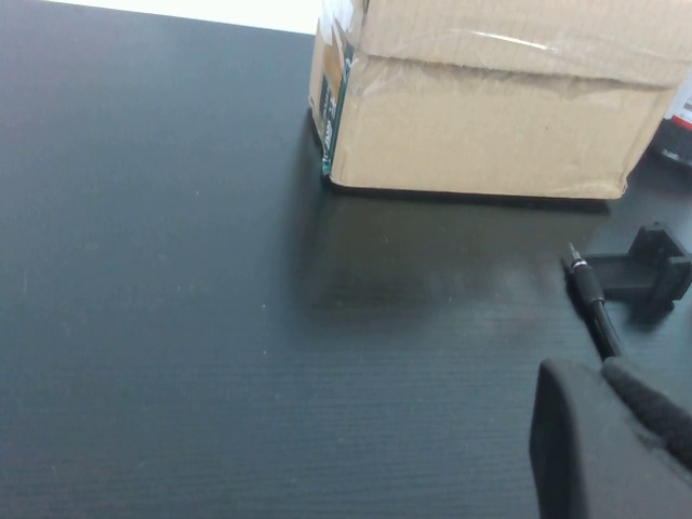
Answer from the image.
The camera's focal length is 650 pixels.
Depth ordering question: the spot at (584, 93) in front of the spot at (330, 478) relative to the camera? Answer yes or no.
No
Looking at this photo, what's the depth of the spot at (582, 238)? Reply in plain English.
It's 16.1 in away.
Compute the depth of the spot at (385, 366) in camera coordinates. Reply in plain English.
Depth: 11.8 in.
